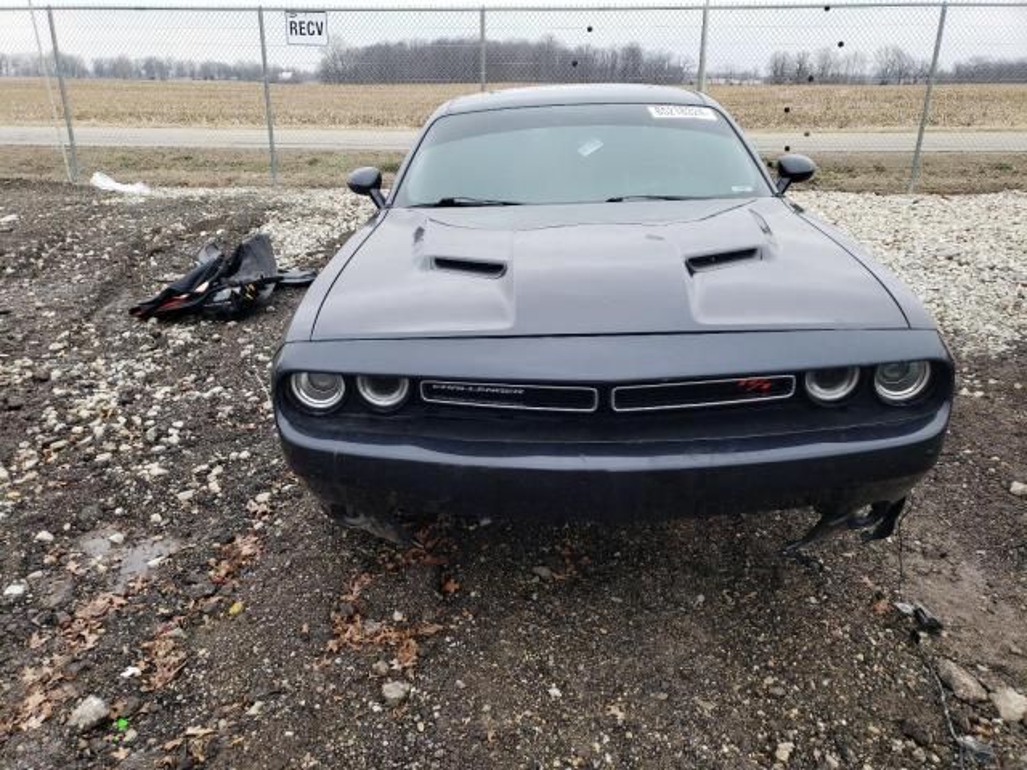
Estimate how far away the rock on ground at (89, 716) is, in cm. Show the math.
Opposite edges: (73, 728), (104, 700)
Actual span ≈ 11.8 cm
Span in pixels = √((104 − 73)² + (728 − 700)²) = 42 px
Focal length ≈ 790 px
Distance from the camera = focal length × actual span ÷ span in pixels = 790 × 11.8 ÷ 42 = 222.0 cm
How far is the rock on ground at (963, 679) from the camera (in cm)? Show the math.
Opposite edges: (939, 658), (979, 702)
Actual span ≈ 17.1 cm
Span in pixels = √((979 − 939)² + (702 − 658)²) = 59 px
Distance from the camera = focal length × actual span ÷ span in pixels = 790 × 17.1 ÷ 59 = 229.0 cm
